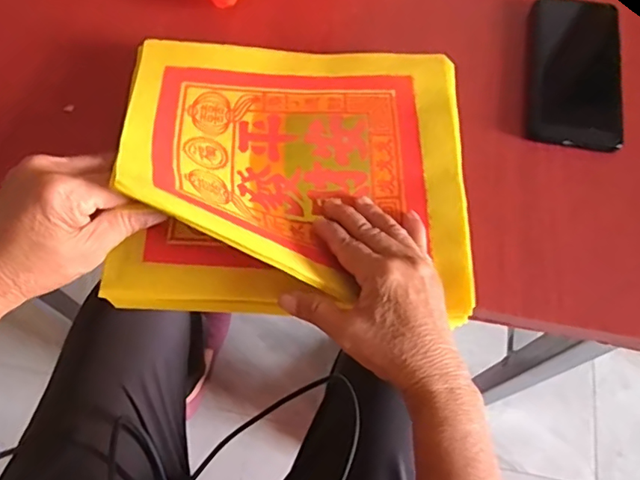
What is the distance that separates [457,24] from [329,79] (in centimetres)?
14.8

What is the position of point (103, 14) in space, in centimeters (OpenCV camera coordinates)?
(-20.6, -21.4, 49.9)

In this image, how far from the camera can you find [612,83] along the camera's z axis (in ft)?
1.546

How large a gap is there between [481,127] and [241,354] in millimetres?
615

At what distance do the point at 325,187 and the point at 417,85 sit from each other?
0.399 feet

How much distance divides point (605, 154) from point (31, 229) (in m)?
0.427

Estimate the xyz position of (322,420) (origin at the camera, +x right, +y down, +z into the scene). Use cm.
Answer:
(0.2, 16.0, 46.5)

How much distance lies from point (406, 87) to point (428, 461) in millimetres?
293

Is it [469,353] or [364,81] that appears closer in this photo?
[364,81]

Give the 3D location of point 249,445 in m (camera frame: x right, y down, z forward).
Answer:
(-0.117, 0.339, 0.858)

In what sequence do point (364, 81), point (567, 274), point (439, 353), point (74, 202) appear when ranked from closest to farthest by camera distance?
point (74, 202) < point (439, 353) < point (567, 274) < point (364, 81)

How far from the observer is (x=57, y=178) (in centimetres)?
27.9

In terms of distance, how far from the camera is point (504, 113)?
1.541 ft

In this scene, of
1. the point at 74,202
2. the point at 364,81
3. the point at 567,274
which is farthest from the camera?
the point at 364,81

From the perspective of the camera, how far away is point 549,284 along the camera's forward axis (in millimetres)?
405

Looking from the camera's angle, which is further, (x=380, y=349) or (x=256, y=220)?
(x=256, y=220)

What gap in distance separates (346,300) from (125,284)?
16.1 centimetres

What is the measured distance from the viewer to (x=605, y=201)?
432 mm

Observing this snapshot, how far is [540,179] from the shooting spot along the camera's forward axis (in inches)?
17.48

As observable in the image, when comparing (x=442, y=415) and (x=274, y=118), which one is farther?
(x=274, y=118)

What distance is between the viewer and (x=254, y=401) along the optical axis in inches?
34.15

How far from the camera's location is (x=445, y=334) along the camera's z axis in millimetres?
330

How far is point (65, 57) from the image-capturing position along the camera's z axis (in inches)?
18.62
